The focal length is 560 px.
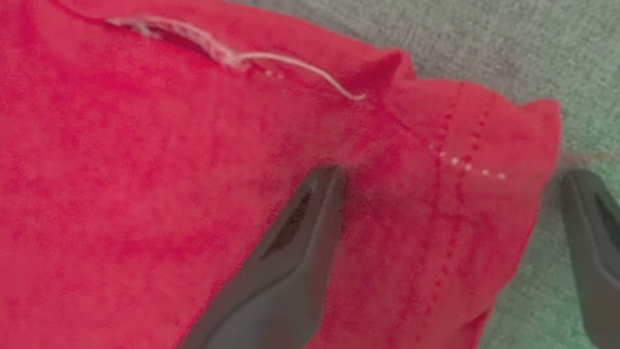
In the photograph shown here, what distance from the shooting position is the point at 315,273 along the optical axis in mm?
89

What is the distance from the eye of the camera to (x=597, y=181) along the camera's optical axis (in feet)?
0.303

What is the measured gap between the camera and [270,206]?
0.108 meters

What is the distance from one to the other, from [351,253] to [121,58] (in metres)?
0.055

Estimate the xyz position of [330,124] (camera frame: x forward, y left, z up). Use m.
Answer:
(0.104, -0.004, 0.009)

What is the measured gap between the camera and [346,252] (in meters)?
0.107

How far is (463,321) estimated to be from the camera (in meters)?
0.104

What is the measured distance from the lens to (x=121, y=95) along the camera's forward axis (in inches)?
4.37

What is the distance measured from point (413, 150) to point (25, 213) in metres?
0.071

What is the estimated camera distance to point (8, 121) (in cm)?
11.6

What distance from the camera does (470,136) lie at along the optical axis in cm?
9.3

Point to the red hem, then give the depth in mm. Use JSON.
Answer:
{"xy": [467, 132], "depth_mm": 94}

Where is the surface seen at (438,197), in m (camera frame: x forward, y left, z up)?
(0.100, -0.023, -0.005)

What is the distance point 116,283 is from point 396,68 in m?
0.064

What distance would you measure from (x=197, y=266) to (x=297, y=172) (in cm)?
2.5
